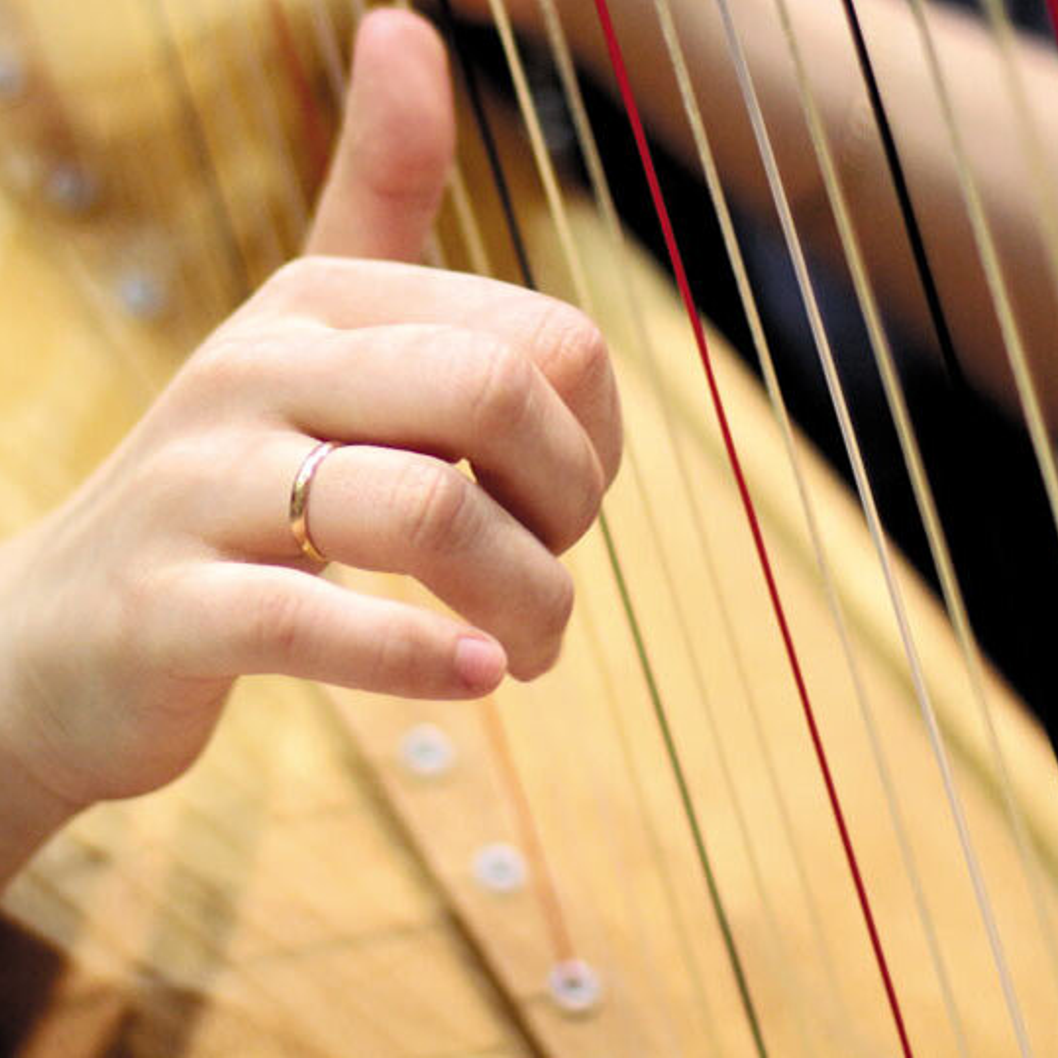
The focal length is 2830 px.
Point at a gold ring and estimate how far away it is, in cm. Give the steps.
Position in the image: (305, 501)
Edge pixels: (303, 556), (313, 444)
Apparent span = √((313 − 303)² + (556 − 444)²) = 112 px
Physical span ≈ 1.9 cm
Depth = focal length × physical span ÷ apparent span = 2830 × 1.9 ÷ 112 = 48.0 cm
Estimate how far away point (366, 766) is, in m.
0.63
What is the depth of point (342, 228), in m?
0.57
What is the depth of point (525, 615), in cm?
47.9
